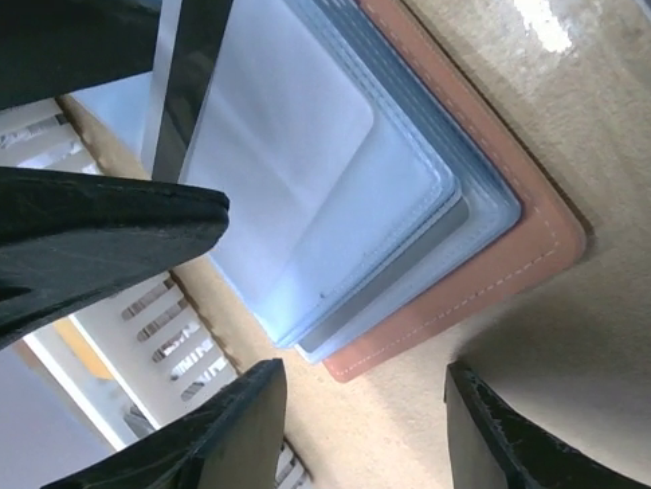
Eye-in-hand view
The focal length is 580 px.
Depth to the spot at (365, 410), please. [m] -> 0.193 m
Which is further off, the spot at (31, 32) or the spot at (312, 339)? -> The spot at (312, 339)
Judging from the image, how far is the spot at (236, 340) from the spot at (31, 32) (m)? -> 0.134 m
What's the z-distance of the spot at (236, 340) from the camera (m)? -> 0.232 m
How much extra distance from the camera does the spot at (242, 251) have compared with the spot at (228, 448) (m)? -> 0.061 m
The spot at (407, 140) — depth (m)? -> 0.099 m
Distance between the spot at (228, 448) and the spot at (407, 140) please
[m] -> 0.059 m
